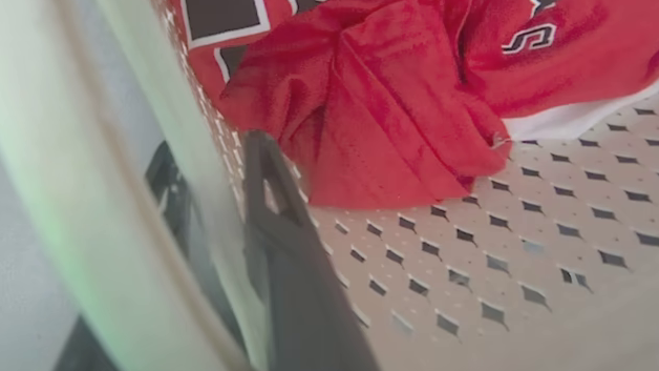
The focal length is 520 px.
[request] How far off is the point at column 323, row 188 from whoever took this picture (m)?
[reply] approximately 0.224 m
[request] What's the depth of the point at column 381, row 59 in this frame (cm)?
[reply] approximately 21.3 cm
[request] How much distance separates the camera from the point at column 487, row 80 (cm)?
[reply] approximately 22.0 cm
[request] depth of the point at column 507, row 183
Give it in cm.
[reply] approximately 21.7 cm
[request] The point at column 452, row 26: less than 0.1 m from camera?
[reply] no
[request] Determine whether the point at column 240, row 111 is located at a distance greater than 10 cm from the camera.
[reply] yes
